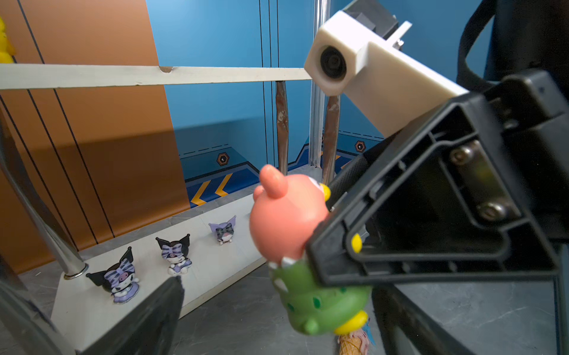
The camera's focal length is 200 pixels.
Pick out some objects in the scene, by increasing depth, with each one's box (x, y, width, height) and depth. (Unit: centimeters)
- black and purple figurine: [86, 247, 54, 57], 27.0 cm
- black and purple figurine: [156, 234, 36, 41], 30.6 cm
- black and purple figurine: [209, 216, 27, 29], 36.6 cm

